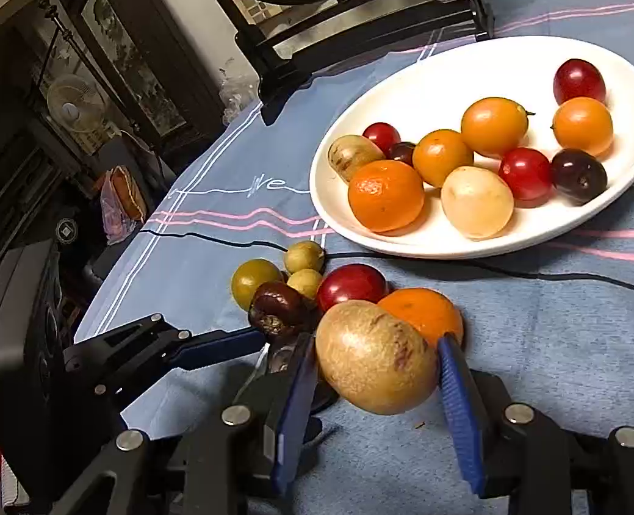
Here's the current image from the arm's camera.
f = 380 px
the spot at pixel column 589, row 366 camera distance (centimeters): 12.1
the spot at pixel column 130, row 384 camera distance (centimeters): 17.9
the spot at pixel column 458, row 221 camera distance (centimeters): 18.3
